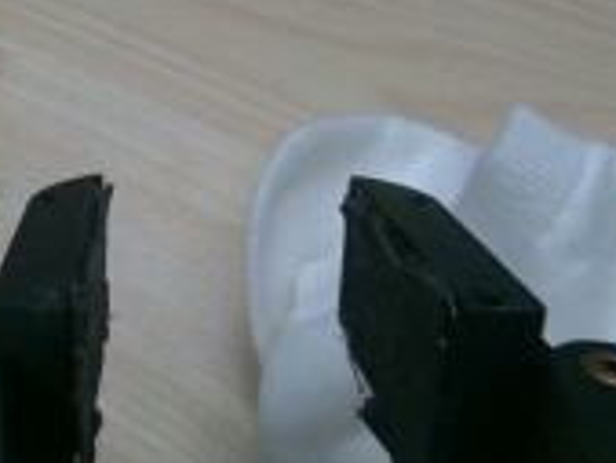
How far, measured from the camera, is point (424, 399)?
3.14 inches

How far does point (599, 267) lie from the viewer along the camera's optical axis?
14.9 centimetres

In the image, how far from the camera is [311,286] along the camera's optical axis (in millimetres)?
152

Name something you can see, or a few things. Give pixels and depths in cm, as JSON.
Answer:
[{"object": "bunched sock", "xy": [588, 246], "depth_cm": 14.9}]

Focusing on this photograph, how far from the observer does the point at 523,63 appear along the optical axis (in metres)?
0.216

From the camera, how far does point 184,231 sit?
17.6cm

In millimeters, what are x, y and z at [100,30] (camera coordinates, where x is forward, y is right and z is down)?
(210, -57, -55)

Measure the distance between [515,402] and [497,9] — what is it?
0.171 m

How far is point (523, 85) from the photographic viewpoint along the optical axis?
211 mm

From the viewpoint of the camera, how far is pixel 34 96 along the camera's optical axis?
0.639 ft

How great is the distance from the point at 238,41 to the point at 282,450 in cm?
11.8

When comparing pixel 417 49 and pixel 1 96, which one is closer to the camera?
pixel 1 96

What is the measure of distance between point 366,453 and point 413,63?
11.1 centimetres

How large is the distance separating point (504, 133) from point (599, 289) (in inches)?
1.23

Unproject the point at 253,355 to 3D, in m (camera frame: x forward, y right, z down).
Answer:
(0.162, -0.012, 0.025)

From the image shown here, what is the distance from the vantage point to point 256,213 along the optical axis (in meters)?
0.153

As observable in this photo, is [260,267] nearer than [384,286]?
No

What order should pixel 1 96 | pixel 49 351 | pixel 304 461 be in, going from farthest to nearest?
pixel 1 96, pixel 304 461, pixel 49 351
